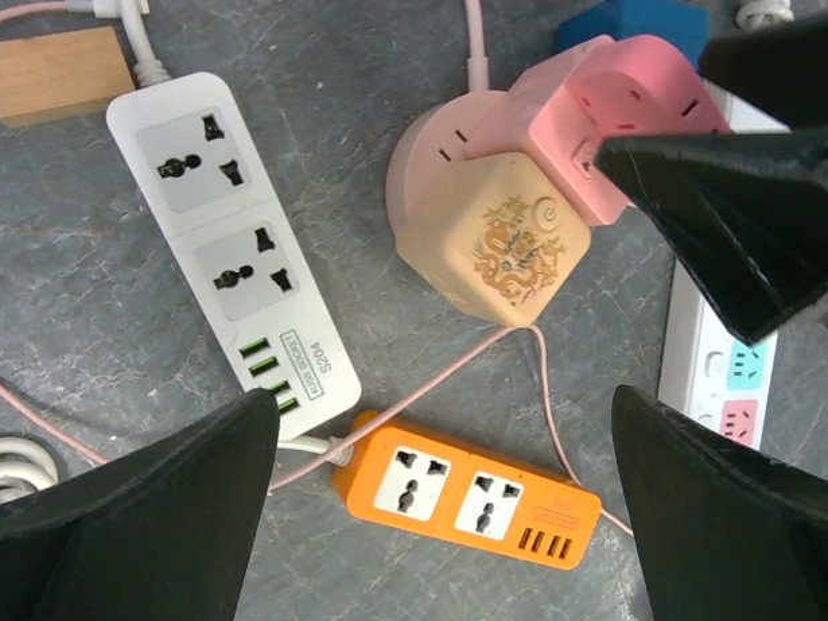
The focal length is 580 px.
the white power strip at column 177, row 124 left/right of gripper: Left
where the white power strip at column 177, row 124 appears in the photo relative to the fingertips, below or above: Above
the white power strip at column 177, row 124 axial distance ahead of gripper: 12.9 centimeters
